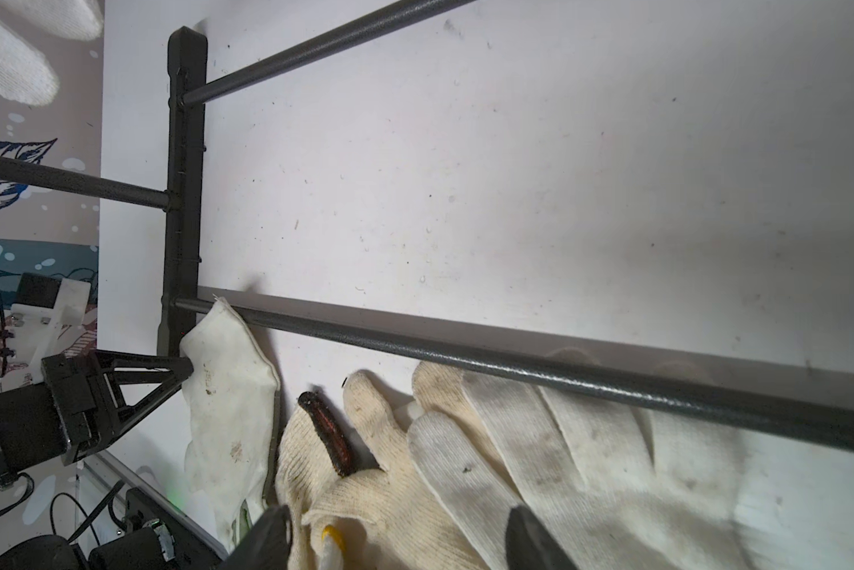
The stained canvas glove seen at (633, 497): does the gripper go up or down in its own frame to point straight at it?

down

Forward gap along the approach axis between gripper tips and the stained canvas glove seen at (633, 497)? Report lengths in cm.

approx. 5.5 cm

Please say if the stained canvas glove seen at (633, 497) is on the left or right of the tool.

right

